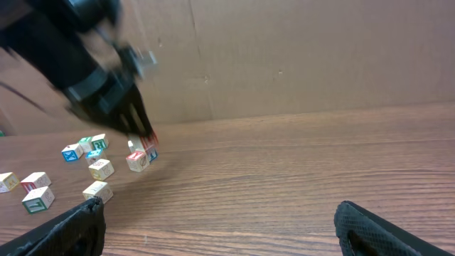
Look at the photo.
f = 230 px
### Check whether the owl cube at pixel [102, 169] sits less than 20 cm away from the jaw tips. (yes/no)
No.

